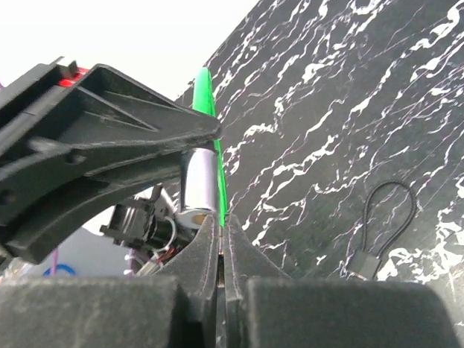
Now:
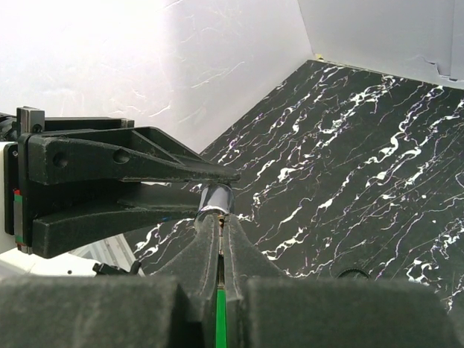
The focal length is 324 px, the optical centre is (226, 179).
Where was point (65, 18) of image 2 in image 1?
out of view
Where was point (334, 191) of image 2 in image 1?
[371, 89]
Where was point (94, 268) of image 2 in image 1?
hidden
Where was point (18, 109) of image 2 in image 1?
moved
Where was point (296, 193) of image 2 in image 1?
[325, 95]
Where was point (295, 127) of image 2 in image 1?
[322, 10]
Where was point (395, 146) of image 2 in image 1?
[453, 22]
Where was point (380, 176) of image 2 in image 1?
[430, 66]
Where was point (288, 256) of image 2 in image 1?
[317, 170]
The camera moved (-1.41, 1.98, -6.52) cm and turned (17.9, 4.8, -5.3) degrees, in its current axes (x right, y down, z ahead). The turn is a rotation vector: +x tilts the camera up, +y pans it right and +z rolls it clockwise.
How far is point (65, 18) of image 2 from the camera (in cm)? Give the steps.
Match in image 1: out of view, so can't triangulate
Estimated depth ≈ 61.7 cm
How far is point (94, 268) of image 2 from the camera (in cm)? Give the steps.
Match in image 1: hidden, so can't triangulate
Estimated depth ≈ 50.9 cm
